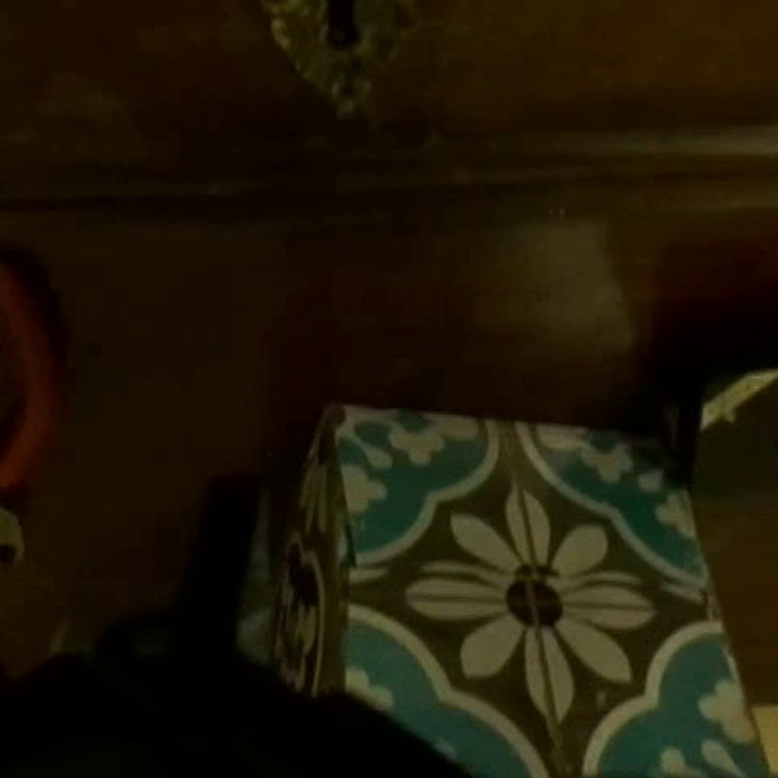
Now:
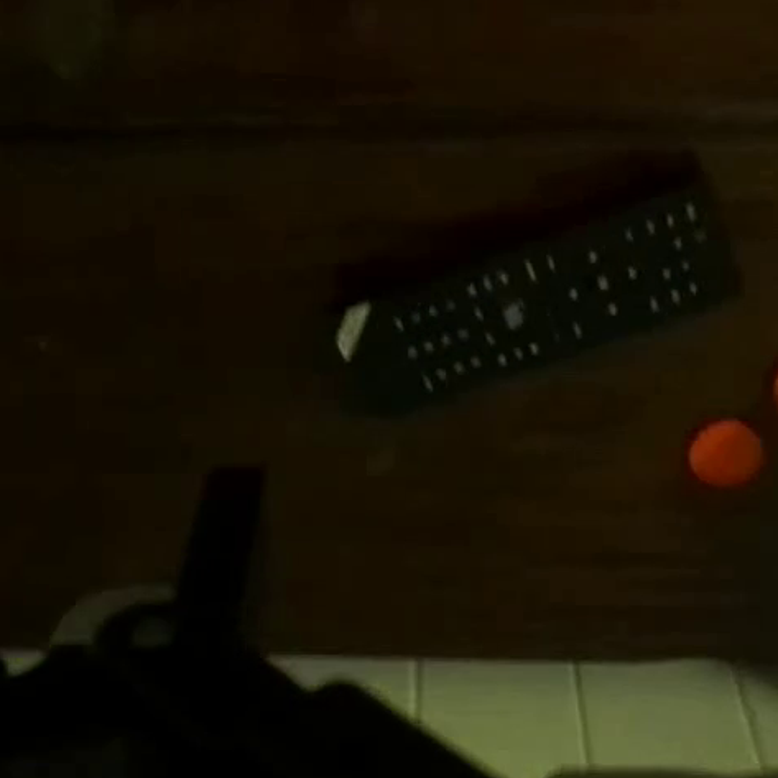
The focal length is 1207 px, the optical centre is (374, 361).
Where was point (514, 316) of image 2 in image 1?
out of view
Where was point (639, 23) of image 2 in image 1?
out of view
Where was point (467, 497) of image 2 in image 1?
out of view
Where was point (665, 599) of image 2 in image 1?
out of view
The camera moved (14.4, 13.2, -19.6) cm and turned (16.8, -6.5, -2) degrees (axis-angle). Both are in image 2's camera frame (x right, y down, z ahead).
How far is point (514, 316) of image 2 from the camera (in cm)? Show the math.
Match in image 1: out of view, so can't triangulate
Depth by eye ≈ 49.3 cm
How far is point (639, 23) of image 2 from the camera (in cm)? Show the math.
Match in image 1: out of view, so can't triangulate
Depth by eye ≈ 45.2 cm
